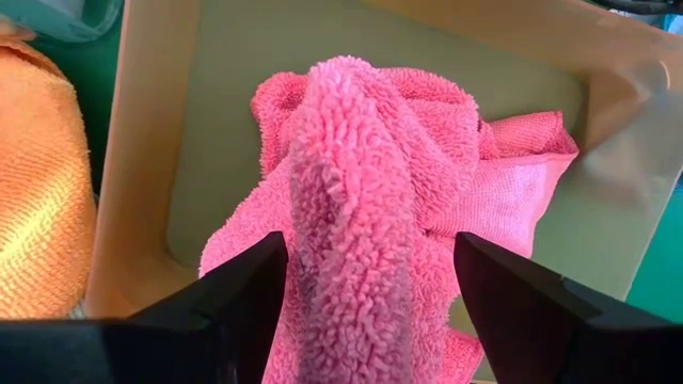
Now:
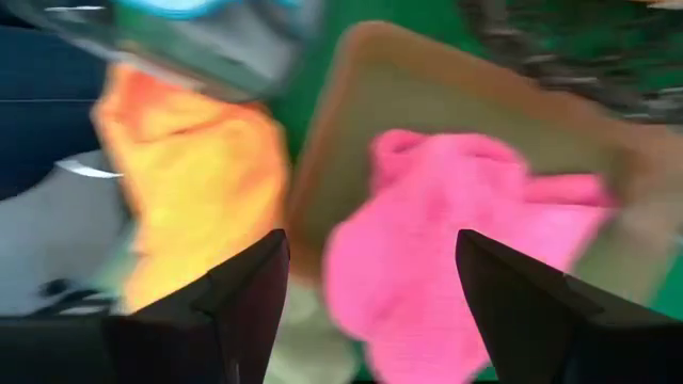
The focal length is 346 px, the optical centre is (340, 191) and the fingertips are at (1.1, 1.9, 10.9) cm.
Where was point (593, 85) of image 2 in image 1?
out of view
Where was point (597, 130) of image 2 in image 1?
[560, 47]
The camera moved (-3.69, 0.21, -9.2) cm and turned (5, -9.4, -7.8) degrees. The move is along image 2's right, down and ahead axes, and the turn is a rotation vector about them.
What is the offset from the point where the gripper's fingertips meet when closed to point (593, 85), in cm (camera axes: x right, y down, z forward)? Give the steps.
In image 1: out of view, so can't triangulate
Depth ~ 18.7 cm
Right of the camera ~ 13.9 cm
Down from the camera ~ -5.8 cm
Offset = (right, down, depth) - fingertips = (13.9, -5.8, 18.7) - (1.1, 1.9, 10.9) = (12.8, -7.7, 7.8) cm
Between the fingers? no
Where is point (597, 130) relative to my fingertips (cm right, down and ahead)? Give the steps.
In image 1: (560, 47)
Lens distortion: small
Without the rotation = (560, 47) rotated by (-5, 9.4, 7.8) degrees = (659, 103)
Parallax in x = 659 - 597 = 62 px
Pixels from centre = 659 - 340 = 319 px
Depth = (focal length * move right - pixels from centre * move ahead) / parallax = (346 * (-3.69) - 319 * (-9.2)) / 62 = (-1276.74 - (-2934.8)) / 62 = 1658.06 / 62 = 26.7 cm
Right of the camera ~ 20.1 cm
Down from the camera ~ -4.7 cm
Offset = (right, down, depth) - fingertips = (20.1, -4.7, 26.7) - (1.1, 1.9, 10.9) = (19.0, -6.6, 15.8) cm
Between the fingers? no
